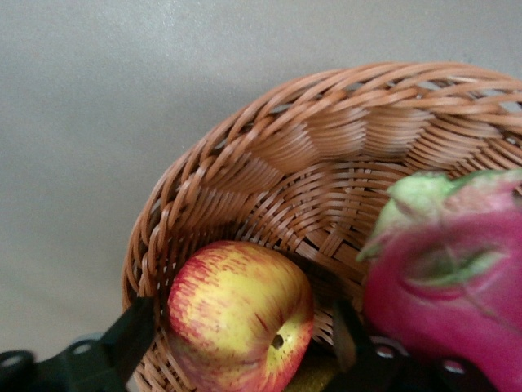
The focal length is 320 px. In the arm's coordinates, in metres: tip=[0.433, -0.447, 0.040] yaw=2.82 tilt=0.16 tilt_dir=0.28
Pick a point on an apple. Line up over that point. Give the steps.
Apple: pixel (241, 302)
Going straight down, the gripper lands at: (243, 319)
Error right in the picture ≈ 0.007 m
Error up in the picture ≈ 0.027 m
Picture right, in the arm's axes = (cos(yaw), sin(yaw)) = (cos(2.82), sin(2.82)) = (-0.949, 0.316)
Picture up, in the arm's axes = (-sin(yaw), cos(yaw)) = (-0.316, -0.949)
Move = error right * picture right + error up * picture up = 0.007 * (-0.949, 0.316) + 0.027 * (-0.316, -0.949) = (-0.015, -0.023) m
Target = tip + move = (0.433, -0.447) + (-0.015, -0.023) = (0.418, -0.470) m
Distance to move = sqrt((-0.015)^2 + (-0.023)^2) = 0.027 m
Lined up before the move (within 0.02 m)? 0.027 >= 0.02, so no
